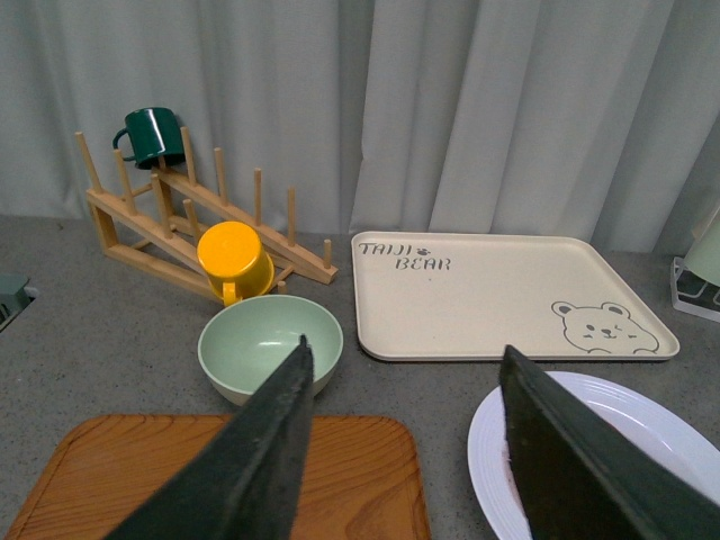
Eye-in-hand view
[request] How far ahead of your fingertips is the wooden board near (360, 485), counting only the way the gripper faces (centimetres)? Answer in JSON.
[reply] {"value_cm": 15.1}
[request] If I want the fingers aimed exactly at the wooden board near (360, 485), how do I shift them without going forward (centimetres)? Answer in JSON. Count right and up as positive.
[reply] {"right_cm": -0.9, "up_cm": -26.1}
